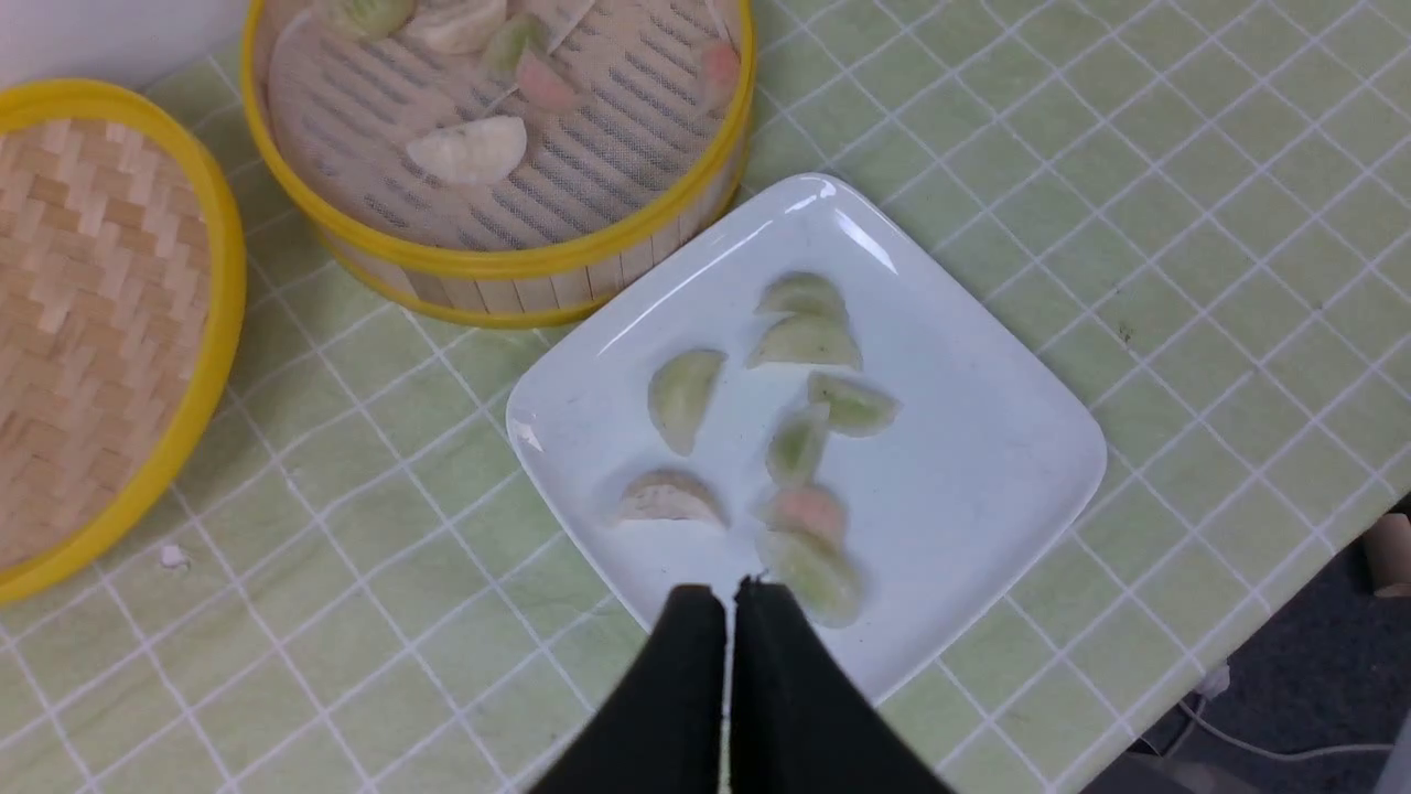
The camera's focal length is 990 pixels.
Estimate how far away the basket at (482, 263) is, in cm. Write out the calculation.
Real size ≈ 23.2 cm
Opposite edges: (267, 163), (743, 163)
Size in pixels = 743 - 267 = 476 px
Distance = focal length × real size / size in pixels = 990 × 23.2 / 476 = 48.3 cm
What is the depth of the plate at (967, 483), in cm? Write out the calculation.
Real size ≈ 23.4 cm
Opposite edges: (633, 285), (970, 622)
Size in pixels = √((970 - 633)² + (622 - 285)²) = 477 px
Distance = focal length × real size / size in pixels = 990 × 23.4 / 477 = 48.6 cm
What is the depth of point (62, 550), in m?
0.412
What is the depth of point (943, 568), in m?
0.483
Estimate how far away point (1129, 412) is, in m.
0.518
